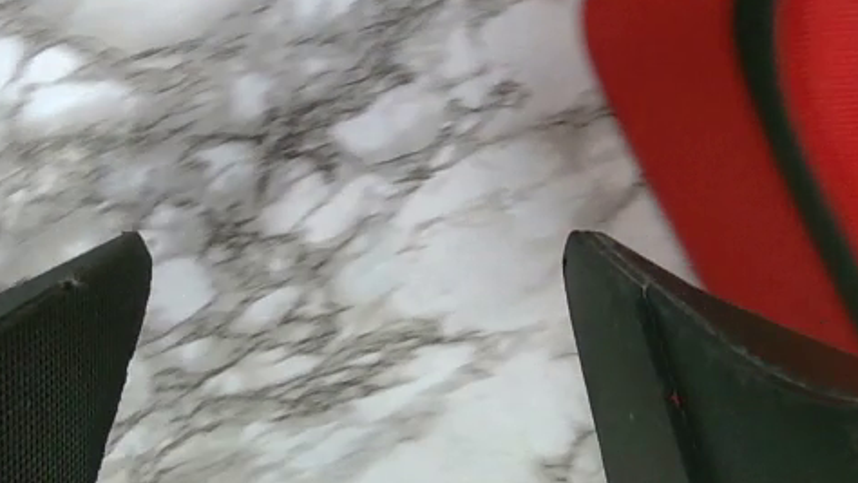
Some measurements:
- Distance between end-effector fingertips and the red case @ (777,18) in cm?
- 12.4 cm
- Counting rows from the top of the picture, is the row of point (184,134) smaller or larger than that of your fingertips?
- smaller
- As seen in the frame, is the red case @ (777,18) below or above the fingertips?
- above
